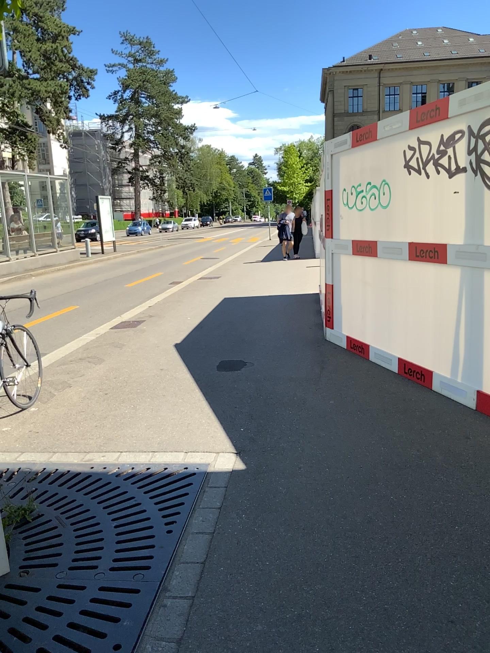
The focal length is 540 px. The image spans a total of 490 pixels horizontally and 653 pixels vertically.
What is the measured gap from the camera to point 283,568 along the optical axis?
2.20 metres

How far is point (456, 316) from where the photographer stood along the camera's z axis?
3893 mm

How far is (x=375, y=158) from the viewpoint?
4.69 meters

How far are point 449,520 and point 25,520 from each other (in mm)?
2006

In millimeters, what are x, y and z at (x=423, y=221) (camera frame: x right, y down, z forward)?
(1352, -782, 4141)

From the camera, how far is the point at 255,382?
4699 mm

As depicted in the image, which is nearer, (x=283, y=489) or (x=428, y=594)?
(x=428, y=594)

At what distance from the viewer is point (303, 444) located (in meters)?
3.39

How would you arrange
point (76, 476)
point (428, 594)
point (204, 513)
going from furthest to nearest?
1. point (76, 476)
2. point (204, 513)
3. point (428, 594)

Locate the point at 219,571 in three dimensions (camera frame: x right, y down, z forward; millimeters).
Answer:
(-108, 1006, 2217)

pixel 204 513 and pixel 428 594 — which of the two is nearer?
pixel 428 594

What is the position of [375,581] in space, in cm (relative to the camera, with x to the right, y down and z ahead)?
(50, 99, 209)

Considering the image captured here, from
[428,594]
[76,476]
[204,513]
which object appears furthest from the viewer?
[76,476]

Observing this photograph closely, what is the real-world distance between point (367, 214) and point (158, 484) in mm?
3136

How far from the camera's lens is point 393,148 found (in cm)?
443

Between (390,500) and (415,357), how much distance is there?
2.03 meters

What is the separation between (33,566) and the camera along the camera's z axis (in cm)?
235

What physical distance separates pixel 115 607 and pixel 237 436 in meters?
1.61

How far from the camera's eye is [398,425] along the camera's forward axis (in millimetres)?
3557

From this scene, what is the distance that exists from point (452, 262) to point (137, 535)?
277 cm

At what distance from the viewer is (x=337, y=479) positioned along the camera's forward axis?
9.52ft

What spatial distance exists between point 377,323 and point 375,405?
1.21 metres
